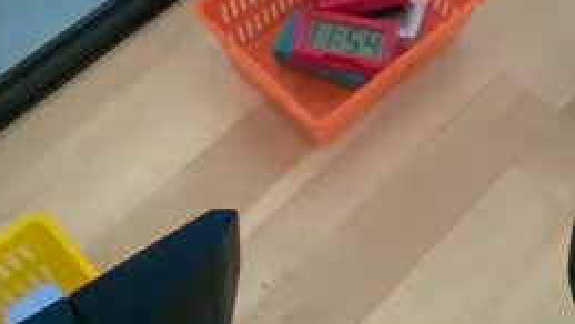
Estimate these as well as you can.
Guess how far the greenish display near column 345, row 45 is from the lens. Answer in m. 0.439 metres
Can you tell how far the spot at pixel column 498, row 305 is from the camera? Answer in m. 0.399 metres
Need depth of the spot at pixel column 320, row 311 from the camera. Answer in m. 0.401 metres
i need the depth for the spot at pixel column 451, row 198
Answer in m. 0.427 metres
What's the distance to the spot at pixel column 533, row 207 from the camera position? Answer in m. 0.423 metres
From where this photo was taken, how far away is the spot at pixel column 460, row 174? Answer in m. 0.434 metres
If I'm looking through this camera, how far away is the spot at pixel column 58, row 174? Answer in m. 0.443 metres
